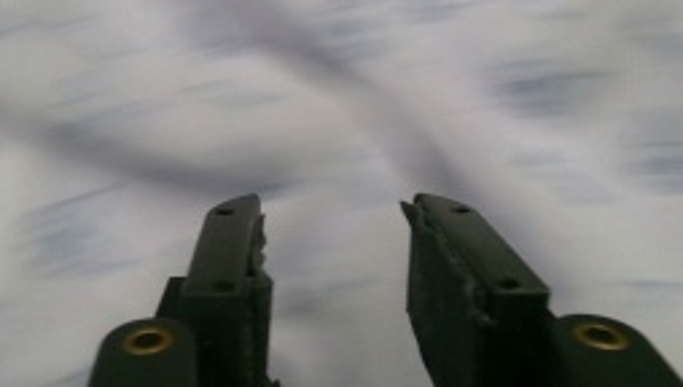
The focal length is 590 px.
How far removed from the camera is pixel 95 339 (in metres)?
0.153

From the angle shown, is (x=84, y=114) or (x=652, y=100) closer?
(x=84, y=114)

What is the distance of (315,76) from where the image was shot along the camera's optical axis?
0.205 metres

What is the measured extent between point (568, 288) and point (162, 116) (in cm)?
13.8

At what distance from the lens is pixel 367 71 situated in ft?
0.689

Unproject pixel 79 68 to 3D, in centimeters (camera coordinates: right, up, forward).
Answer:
(-9.0, 4.3, 19.2)

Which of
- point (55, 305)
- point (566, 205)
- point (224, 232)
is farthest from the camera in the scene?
point (566, 205)

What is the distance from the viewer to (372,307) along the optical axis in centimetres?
17.0

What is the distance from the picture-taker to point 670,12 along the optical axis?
0.810 ft

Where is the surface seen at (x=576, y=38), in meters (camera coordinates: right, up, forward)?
(0.089, 0.059, 0.232)

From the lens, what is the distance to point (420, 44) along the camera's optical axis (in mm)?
219

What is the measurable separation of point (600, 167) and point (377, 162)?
76 mm

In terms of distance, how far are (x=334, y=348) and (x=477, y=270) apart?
0.092 m

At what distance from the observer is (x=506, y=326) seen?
0.074 meters

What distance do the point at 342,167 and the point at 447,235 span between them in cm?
10.3

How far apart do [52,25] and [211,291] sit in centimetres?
16.9

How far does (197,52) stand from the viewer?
0.203 metres

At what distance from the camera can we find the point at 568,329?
0.073 meters

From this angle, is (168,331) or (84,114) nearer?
(168,331)

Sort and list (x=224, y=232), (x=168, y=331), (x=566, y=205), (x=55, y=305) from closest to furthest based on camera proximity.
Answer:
1. (x=168, y=331)
2. (x=224, y=232)
3. (x=55, y=305)
4. (x=566, y=205)

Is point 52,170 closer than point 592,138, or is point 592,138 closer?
point 52,170

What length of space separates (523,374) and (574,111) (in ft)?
0.523

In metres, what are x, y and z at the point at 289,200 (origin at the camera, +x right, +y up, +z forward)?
(-0.017, -0.002, 0.182)
